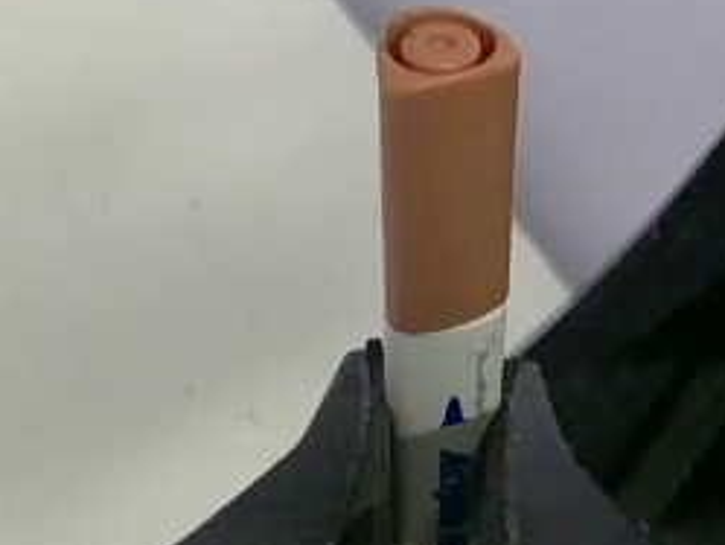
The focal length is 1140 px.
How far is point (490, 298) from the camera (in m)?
0.113
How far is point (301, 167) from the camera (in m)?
0.727
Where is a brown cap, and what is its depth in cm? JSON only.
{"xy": [446, 65], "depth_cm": 9.5}
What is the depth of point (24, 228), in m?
0.593
